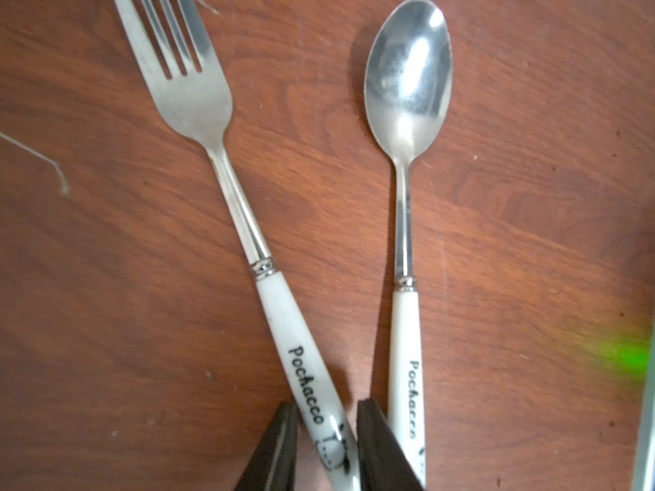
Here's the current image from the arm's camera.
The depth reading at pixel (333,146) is 10.3 cm.
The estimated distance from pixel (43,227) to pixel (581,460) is 24.6 cm.
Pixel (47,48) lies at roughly 8.1 cm from the camera.
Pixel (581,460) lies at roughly 13.8 cm from the camera.
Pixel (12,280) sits 7.8 cm from the camera.
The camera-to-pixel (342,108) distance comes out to 10.4 cm.
